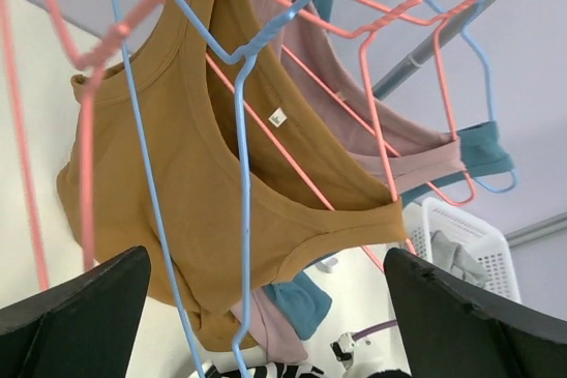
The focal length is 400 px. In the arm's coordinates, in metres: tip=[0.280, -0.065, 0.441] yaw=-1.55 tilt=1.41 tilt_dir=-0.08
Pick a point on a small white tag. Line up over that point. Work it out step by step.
Small white tag: at (277, 117)
Where the gripper would land: (88, 376)
Offset right in the image ≈ 0.062 m
Offset up in the image ≈ 0.174 m
Image right, in the arm's axes = (cos(yaw), sin(yaw)) = (cos(-1.55), sin(-1.55)) = (0.021, -1.000)
Image up, in the arm's axes = (-sin(yaw), cos(yaw)) = (1.000, 0.021)
Move = offset right * image right + offset up * image up = 0.062 * (0.021, -1.000) + 0.174 * (1.000, 0.021) = (0.175, -0.058) m
New position = tip + move = (0.280, -0.065) + (0.175, -0.058) = (0.455, -0.123) m
Distance to move = sqrt(0.175^2 + (-0.058)^2) = 0.184 m
Lined up already (within 0.02 m)? 0.184 >= 0.02, so no
